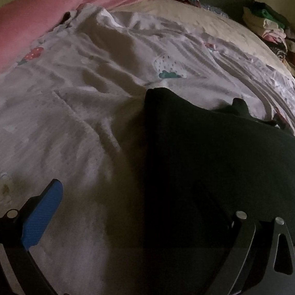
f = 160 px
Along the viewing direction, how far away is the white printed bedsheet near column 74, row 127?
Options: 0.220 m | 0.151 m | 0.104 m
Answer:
0.151 m
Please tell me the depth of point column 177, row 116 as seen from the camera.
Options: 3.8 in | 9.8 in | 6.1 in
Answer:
6.1 in
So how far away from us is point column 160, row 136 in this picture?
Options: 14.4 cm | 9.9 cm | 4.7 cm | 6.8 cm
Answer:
14.4 cm
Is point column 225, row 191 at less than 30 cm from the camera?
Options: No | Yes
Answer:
Yes
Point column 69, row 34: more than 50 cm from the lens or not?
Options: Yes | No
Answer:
No
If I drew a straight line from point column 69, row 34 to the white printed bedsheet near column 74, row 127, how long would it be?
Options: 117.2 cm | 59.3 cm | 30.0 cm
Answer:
30.0 cm
